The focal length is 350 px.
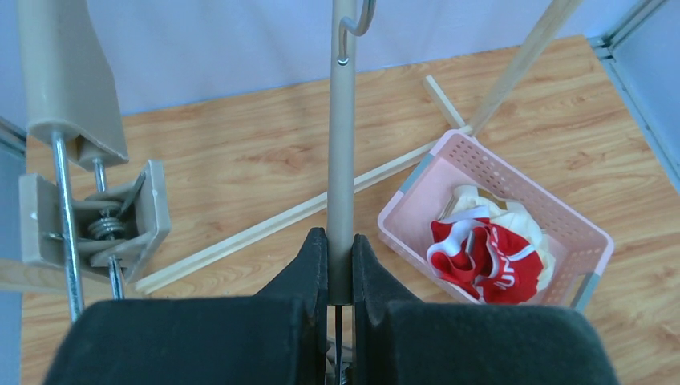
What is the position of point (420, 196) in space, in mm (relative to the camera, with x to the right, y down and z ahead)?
(127, 1, 592)

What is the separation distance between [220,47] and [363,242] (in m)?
0.513

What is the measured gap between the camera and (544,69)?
27.70 inches

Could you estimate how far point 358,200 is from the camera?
58.5 cm

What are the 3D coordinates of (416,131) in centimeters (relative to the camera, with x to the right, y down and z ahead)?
(13.0, -11.9, 63.7)

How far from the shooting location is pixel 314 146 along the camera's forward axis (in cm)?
61.4

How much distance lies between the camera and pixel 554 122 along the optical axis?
0.662m

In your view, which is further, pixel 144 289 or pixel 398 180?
pixel 398 180

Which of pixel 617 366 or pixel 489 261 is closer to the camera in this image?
pixel 489 261

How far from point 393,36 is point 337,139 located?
0.545m

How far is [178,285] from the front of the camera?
0.524 m

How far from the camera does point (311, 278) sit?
0.303 ft

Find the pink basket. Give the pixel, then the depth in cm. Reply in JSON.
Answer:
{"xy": [481, 160], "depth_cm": 55.7}

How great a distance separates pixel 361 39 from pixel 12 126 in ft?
1.966

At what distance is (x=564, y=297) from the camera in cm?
49.8

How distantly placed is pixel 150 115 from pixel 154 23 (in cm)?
19.7

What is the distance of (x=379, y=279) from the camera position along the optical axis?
93 mm
